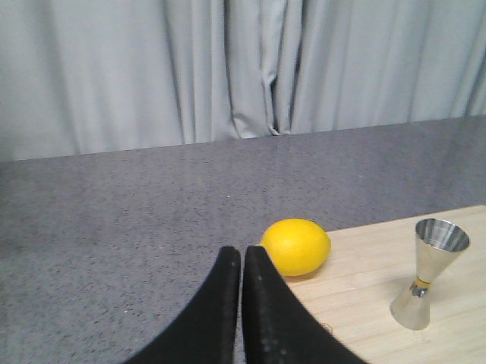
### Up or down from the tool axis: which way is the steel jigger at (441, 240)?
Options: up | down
down

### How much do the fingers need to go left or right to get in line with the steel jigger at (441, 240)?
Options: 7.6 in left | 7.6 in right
7.6 in right

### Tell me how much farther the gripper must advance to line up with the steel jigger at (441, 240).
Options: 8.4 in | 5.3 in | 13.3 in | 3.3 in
8.4 in

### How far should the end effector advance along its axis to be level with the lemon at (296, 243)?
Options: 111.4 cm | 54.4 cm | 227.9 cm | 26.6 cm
26.6 cm

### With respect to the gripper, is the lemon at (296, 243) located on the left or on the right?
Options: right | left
right

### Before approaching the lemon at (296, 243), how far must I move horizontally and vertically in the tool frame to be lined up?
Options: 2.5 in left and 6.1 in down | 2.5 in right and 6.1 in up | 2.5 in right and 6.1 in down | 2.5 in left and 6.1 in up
2.5 in right and 6.1 in down

